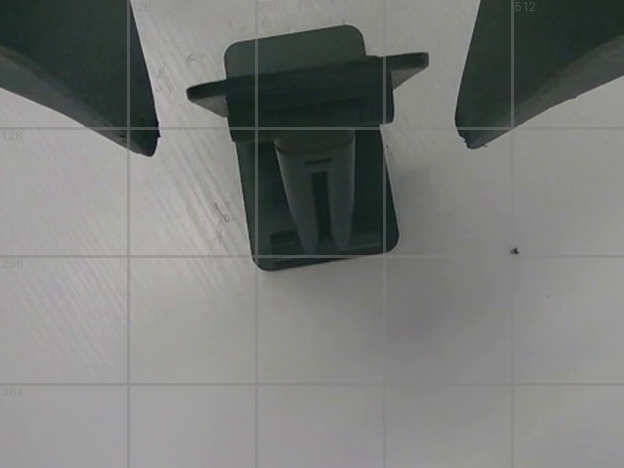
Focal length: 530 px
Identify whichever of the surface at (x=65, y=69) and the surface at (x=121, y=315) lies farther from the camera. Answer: surface at (x=121, y=315)
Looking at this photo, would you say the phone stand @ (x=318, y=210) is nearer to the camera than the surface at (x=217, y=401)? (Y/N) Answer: Y
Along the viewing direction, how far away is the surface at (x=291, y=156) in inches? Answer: 6.5
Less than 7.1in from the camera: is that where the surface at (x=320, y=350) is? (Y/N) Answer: N
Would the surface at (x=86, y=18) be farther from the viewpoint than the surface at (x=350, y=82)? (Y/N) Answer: N
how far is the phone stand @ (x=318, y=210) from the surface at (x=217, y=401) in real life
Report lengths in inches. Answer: 4.4
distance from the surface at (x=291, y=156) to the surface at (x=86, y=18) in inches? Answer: 3.1
